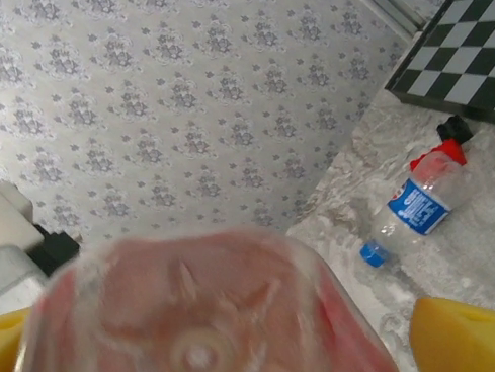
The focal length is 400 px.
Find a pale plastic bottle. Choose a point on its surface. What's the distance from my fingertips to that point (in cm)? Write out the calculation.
Where the fingertips would meet: at (240, 319), depth ≈ 9.3 cm
Pale plastic bottle: at (435, 189), depth ≈ 43.3 cm
Forward = object depth − fingertip depth = 43.3 − 9.3 = 34.0 cm
Right of the fingertips ≈ 21.9 cm
Down from the fingertips ≈ -1.4 cm
Distance = √(forward² + right² + down²) = √(34.0² + 21.9² + (-1.4)²) = 40.5 cm
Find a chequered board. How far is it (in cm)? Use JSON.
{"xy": [483, 62], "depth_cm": 48.4}
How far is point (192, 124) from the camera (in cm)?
71.7
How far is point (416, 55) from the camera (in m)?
0.612
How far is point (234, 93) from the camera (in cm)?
72.2
